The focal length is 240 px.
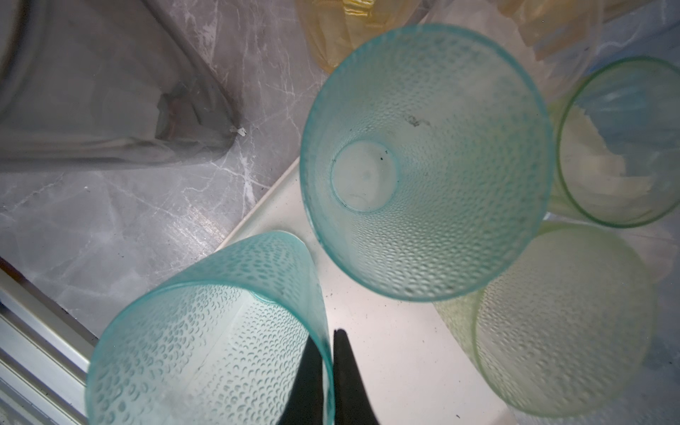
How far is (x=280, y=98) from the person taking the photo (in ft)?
0.60

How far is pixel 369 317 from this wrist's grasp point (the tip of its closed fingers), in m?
0.11

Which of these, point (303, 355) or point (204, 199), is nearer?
point (303, 355)

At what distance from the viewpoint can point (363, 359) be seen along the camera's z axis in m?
0.20

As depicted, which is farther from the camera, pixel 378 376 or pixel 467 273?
pixel 378 376

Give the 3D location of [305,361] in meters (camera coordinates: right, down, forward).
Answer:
(-0.009, 0.047, 0.076)

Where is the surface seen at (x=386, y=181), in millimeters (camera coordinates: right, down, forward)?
(42, -18, 186)

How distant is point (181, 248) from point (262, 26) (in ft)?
0.56

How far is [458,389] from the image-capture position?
20.4 cm

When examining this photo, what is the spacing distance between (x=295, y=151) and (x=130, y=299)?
0.17 meters

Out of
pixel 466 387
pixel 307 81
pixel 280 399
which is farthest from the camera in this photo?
pixel 466 387

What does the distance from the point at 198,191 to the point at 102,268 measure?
0.10 meters

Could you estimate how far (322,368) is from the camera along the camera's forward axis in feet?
0.25

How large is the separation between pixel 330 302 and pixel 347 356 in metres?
0.12

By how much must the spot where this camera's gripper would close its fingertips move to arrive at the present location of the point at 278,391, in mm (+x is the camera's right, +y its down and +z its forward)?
(-25, 35, 23)

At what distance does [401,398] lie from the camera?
20.3cm

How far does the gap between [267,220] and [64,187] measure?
0.520ft

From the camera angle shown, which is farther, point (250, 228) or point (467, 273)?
point (250, 228)

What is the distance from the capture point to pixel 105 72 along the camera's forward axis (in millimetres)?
63

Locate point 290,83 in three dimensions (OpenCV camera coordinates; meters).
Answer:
(-0.031, -0.087, 0.182)

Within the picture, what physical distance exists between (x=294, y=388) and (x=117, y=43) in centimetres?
10.1

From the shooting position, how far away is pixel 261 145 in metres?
0.18

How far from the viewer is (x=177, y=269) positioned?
191mm

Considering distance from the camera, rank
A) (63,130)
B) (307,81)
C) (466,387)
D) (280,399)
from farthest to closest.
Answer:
(466,387) → (307,81) → (280,399) → (63,130)

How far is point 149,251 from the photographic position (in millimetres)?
190

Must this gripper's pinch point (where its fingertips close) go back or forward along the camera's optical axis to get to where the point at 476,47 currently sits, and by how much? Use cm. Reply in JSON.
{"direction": "back", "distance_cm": 2.4}

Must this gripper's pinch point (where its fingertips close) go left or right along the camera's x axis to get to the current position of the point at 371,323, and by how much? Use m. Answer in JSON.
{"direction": "right", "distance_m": 0.034}
